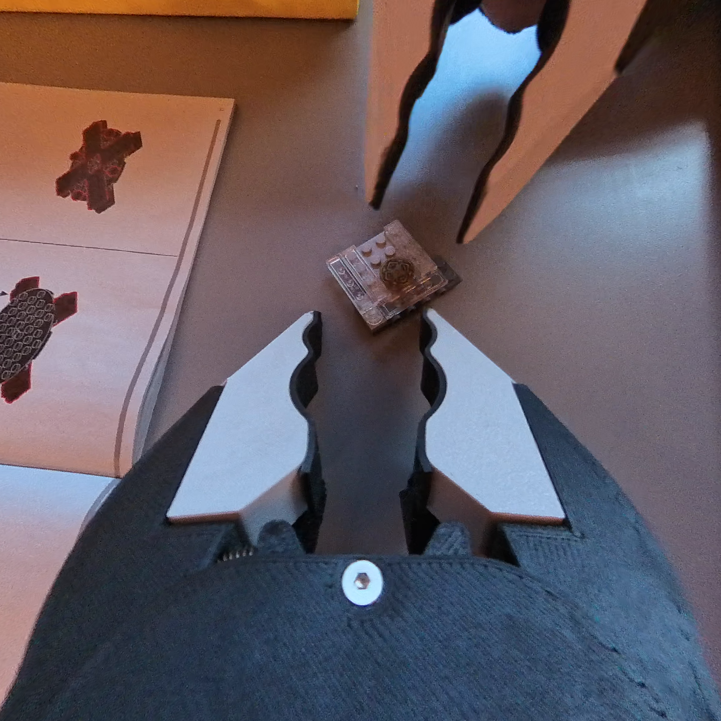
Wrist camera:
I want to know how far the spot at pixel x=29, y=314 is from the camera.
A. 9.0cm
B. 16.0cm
B
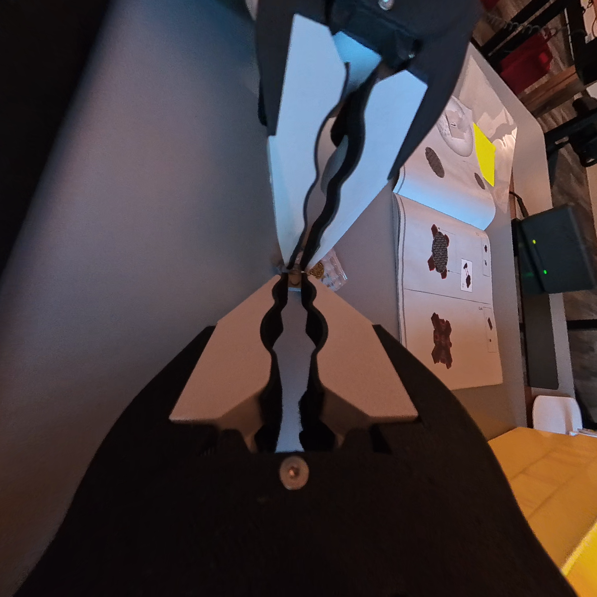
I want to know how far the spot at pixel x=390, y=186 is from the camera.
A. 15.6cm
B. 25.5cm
B
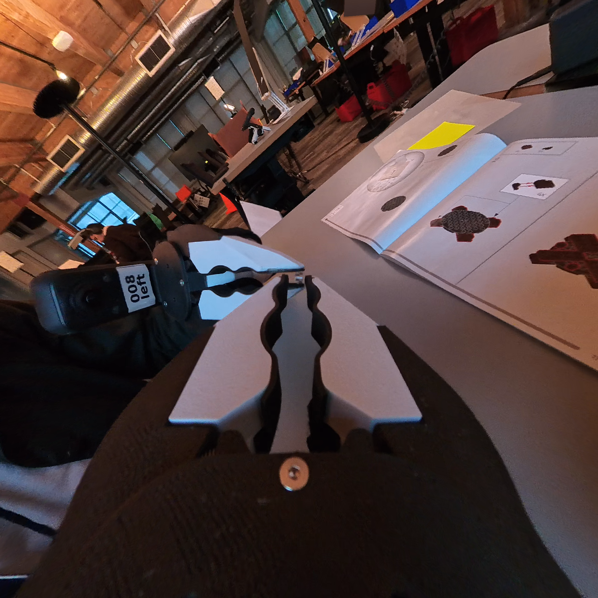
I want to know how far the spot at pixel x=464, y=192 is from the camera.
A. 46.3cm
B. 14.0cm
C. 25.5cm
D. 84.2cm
C
